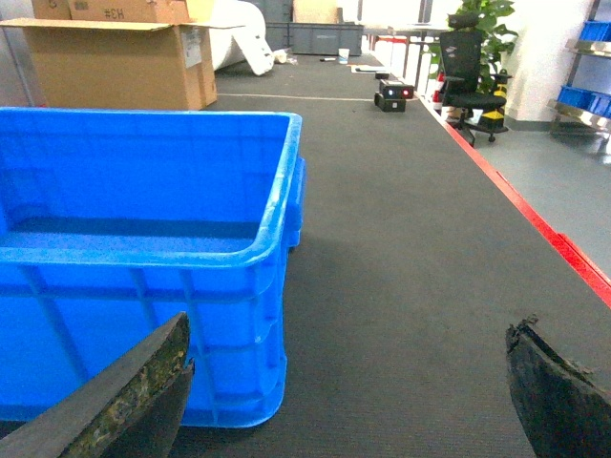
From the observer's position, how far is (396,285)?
1.521ft

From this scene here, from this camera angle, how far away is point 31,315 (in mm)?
236

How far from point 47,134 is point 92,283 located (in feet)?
1.244

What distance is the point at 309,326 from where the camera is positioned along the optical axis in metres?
0.402

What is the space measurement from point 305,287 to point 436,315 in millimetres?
152

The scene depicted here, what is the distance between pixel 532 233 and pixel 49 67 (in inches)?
50.27

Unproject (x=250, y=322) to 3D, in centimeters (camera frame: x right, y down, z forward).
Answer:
(-4.0, 5.6, 24.7)

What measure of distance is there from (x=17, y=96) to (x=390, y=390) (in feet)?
4.499

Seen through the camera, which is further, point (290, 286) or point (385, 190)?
point (385, 190)

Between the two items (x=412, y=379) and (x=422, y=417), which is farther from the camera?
(x=412, y=379)

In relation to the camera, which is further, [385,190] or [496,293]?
[385,190]

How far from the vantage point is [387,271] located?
0.489m

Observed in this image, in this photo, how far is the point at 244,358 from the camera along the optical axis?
0.264 m

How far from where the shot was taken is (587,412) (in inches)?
2.90

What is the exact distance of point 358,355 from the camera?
1.213ft

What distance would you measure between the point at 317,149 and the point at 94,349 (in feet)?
2.430

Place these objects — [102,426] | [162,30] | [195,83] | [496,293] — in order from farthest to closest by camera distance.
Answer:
[195,83] > [162,30] > [496,293] > [102,426]

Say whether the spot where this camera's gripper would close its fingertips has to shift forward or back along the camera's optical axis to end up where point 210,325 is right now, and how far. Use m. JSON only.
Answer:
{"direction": "forward", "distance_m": 0.144}

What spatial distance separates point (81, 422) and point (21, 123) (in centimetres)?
56.6

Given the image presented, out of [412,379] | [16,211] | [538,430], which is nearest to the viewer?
[538,430]

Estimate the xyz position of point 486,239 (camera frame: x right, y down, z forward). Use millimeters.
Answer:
(259, 4, 567)

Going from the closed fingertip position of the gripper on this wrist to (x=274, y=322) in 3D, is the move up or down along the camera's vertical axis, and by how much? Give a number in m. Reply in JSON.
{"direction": "down", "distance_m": 0.040}

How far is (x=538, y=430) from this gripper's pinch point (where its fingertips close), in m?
0.050

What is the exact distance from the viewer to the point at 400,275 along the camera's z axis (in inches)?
19.03

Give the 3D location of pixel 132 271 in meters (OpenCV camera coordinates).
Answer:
(-0.103, 0.020, 0.216)

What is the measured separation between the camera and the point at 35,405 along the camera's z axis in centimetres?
28.8

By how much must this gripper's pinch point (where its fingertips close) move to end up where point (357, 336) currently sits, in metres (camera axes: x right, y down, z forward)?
(0.037, 0.080, 0.290)
